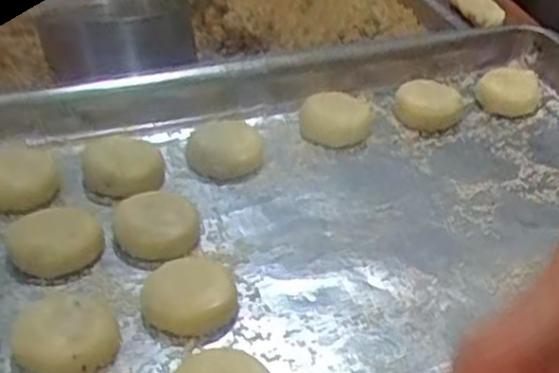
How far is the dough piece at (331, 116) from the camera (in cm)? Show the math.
Endpoints: (298, 120), (373, 120)
True size ≈ 6.9 cm
Size in pixels = 373 − 298 = 75 px
Focal length ≈ 710 px
Distance from the camera = focal length × true size ÷ size in pixels = 710 × 6.9 ÷ 75 = 65.3 cm
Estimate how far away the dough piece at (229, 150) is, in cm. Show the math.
Endpoints: (185, 151), (264, 150)
True size ≈ 6.7 cm
Size in pixels = √((264 − 185)² + (151 − 150)²) = 79 px
Distance from the camera = focal length × true size ÷ size in pixels = 710 × 6.7 ÷ 79 = 60.2 cm
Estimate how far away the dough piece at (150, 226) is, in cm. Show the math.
Endpoints: (111, 226), (200, 226)
True size ≈ 6.5 cm
Size in pixels = 200 − 111 = 89 px
Distance from the camera = focal length × true size ÷ size in pixels = 710 × 6.5 ÷ 89 = 51.9 cm
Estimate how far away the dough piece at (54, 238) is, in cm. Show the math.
Endpoints: (3, 242), (104, 242)
True size ≈ 7.1 cm
Size in pixels = 104 − 3 = 101 px
Distance from the camera = focal length × true size ÷ size in pixels = 710 × 7.1 ÷ 101 = 49.9 cm
